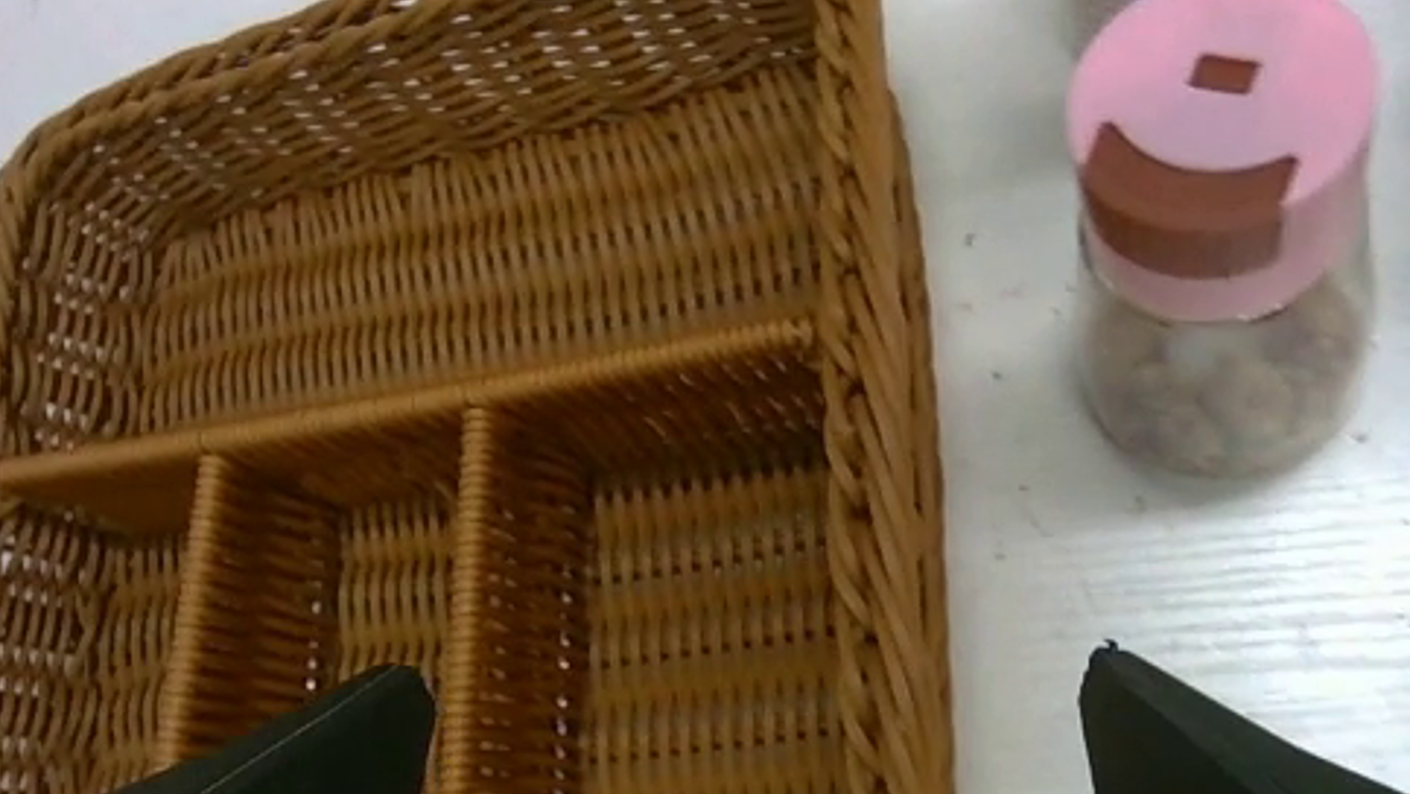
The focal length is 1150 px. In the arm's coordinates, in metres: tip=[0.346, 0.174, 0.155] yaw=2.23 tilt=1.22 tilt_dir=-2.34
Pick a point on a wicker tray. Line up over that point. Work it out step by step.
Wicker tray: pixel (456, 322)
Spot straight below the gripper: (907, 753)
Offset right in the image: about -0.147 m
Offset up in the image: about 0.145 m
Image right, in the arm's axes = (cos(yaw), sin(yaw)) = (cos(2.23), sin(2.23)) = (-0.612, 0.790)
Image up, in the arm's axes = (-sin(yaw), cos(yaw)) = (-0.790, -0.612)
Move = offset right * image right + offset up * image up = -0.147 * (-0.612, 0.790) + 0.145 * (-0.790, -0.612) = (-0.025, -0.205) m
New position = tip + move = (0.346, 0.174) + (-0.025, -0.205) = (0.321, -0.031) m
Length of the move = sqrt((-0.025)^2 + (-0.205)^2) = 0.207 m
Lined up already (within 0.02 m)? 0.207 >= 0.02, so no
